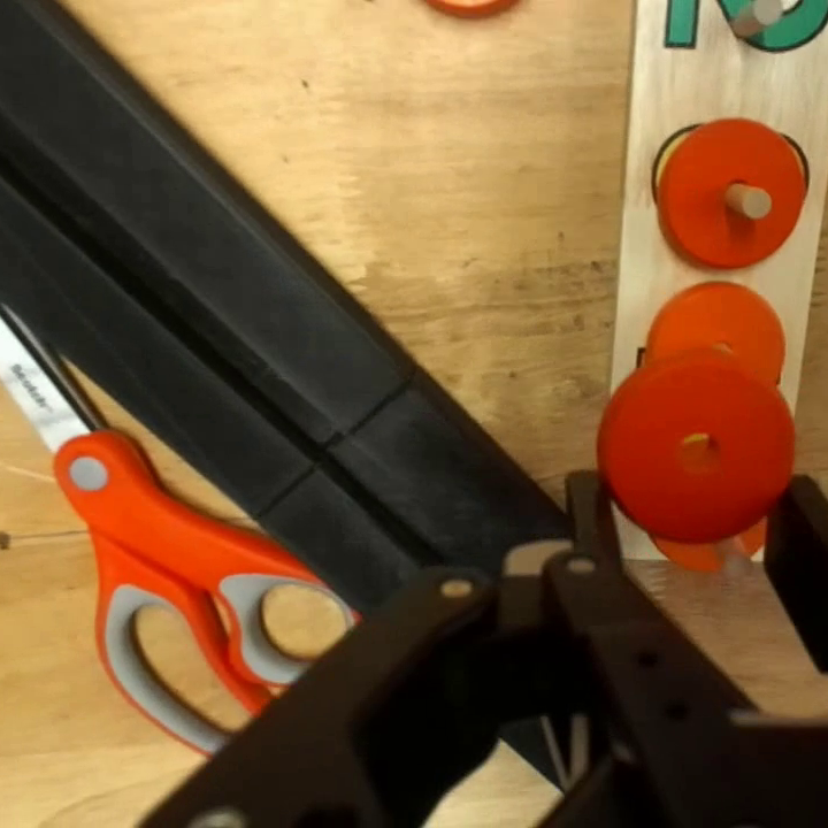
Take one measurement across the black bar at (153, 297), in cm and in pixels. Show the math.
Physical span: about 6.6 cm
Endpoints: (85, 373), (248, 193)
Span in pixels = sqrt((248 - 85)^2 + (373 - 193)^2) = 243 px
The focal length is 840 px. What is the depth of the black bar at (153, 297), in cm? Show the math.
Depth = focal length * physical span / span in pixels = 840 * 6.6 / 243 = 22.8 cm
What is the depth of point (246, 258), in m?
0.217
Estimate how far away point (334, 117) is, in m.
0.224
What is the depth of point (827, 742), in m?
0.093
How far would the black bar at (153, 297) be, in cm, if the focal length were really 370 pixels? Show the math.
Depth = focal length * physical span / span in pixels = 370 * 6.6 / 243 = 10.0 cm
